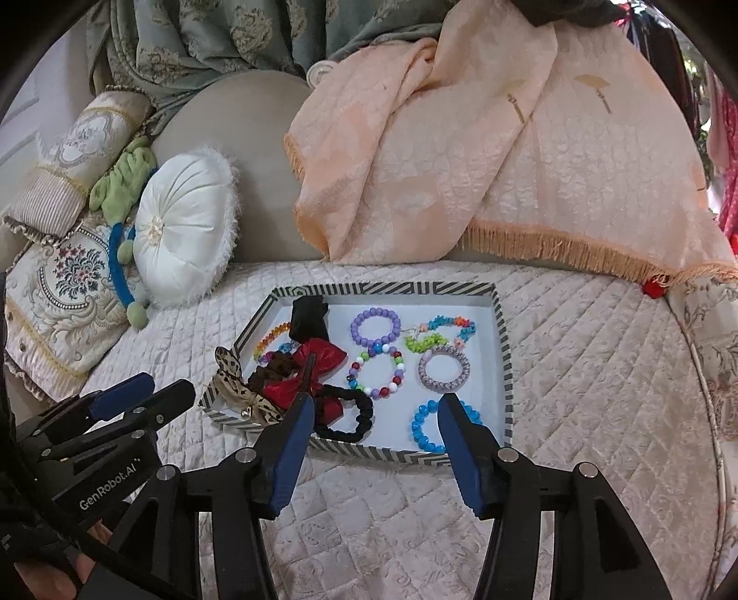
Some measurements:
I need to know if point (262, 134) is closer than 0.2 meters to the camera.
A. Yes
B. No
B
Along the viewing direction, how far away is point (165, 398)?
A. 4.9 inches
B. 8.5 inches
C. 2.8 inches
A
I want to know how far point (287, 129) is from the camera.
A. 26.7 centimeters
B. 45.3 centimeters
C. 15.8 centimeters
B
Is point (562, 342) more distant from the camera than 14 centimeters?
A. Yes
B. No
A
